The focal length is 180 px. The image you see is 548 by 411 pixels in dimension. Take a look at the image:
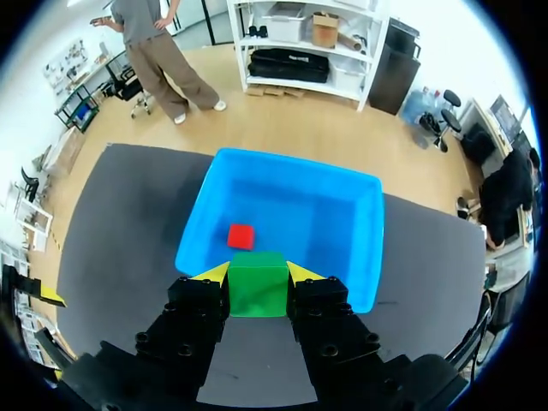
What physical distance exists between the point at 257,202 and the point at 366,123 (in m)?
1.486

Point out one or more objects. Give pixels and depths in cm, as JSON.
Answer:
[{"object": "green cube", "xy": [258, 283], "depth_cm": 9.4}]

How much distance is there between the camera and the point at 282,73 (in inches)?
50.03

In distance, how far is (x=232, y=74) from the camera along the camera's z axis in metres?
1.710

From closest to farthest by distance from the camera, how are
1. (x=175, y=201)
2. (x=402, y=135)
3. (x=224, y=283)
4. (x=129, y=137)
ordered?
(x=224, y=283)
(x=175, y=201)
(x=402, y=135)
(x=129, y=137)

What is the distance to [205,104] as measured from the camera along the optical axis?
138.3 cm

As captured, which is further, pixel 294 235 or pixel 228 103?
pixel 228 103

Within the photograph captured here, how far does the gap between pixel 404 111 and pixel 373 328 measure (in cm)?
199.1

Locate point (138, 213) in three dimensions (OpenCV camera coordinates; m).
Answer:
(-0.242, 0.027, 0.287)

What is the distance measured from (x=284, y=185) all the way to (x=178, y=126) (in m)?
1.560

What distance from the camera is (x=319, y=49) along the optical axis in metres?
0.911

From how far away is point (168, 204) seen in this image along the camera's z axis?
293 millimetres

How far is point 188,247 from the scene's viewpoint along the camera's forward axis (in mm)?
191

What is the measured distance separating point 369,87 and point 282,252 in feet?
5.177

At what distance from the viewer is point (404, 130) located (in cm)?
124.2

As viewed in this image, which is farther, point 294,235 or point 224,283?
point 294,235

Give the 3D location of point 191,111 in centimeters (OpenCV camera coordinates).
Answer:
(-70.0, -84.6, 149.8)

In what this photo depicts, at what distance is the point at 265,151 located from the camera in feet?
3.993
